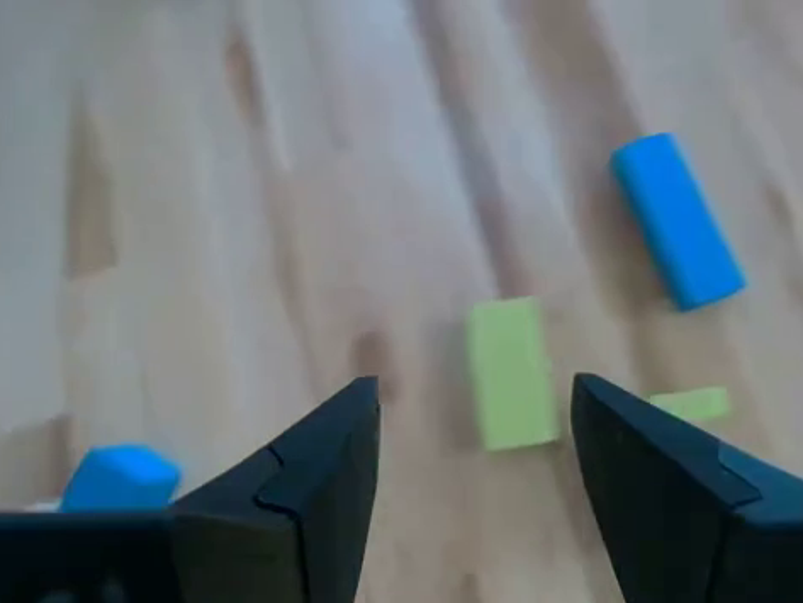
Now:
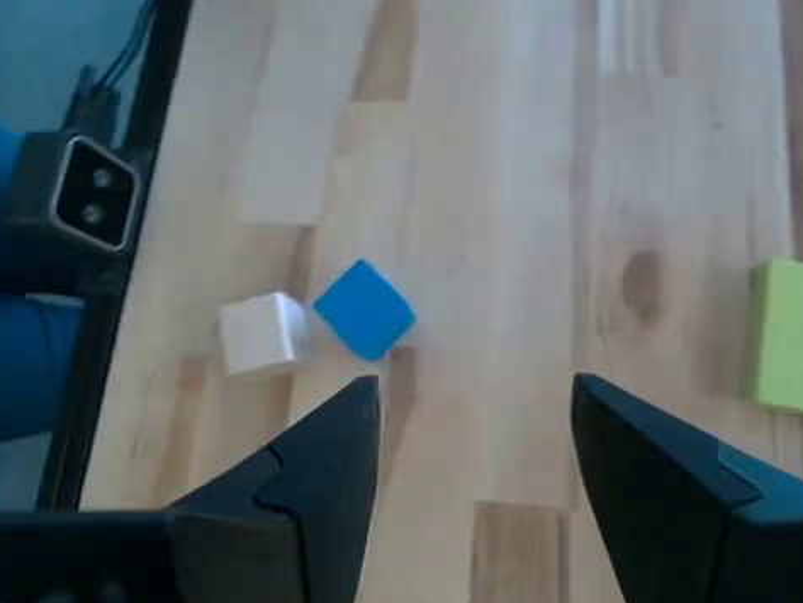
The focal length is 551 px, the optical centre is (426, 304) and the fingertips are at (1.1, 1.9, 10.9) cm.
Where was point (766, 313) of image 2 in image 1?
[474, 363]
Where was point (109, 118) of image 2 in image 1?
out of view
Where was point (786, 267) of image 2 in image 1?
[486, 309]
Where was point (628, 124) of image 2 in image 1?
[318, 211]
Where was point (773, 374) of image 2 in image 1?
[494, 416]
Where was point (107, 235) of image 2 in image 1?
out of view
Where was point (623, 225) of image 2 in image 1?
[340, 315]
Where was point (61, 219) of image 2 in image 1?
out of view
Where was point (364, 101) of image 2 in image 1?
[78, 276]
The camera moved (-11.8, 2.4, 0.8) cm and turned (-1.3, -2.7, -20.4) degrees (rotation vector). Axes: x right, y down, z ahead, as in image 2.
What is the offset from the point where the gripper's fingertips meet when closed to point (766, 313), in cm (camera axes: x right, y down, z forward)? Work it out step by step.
In image 1: (474, 363)
Lens distortion: small
Without the rotation = (474, 363) rotated by (1.3, 2.7, 20.4) degrees = (478, 368)
Parallax in x = 478 - 766 = -288 px
Pixels from centre = 478 - 426 = 52 px
Depth = (focal length * move right - pixels from centre * move ahead) / parallax = (551 * (-11.8) - 52 * 0.8) / (-288) = (-6501.8 - 41.6) / (-288) = -6543.4 / (-288) = 22.7 cm
Right of the camera ~ 14.2 cm
Down from the camera ~ 0.4 cm
From the fingertips = (right, down, depth) - fingertips = (14.2, 0.4, 22.7) - (1.1, 1.9, 10.9) = (13.1, -1.5, 11.8) cm
Would the fingertips close on that exact spot? no
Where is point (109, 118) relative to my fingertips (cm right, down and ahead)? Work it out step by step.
In image 1: out of view, so can't triangulate
Estimated depth ~ 27.1 cm
Right of the camera ~ -15.8 cm
Down from the camera ~ -9.3 cm
From the fingertips = (right, down, depth) - fingertips = (-15.8, -9.3, 27.1) - (1.1, 1.9, 10.9) = (-16.9, -11.2, 16.2) cm
Would the fingertips close on that exact spot? no
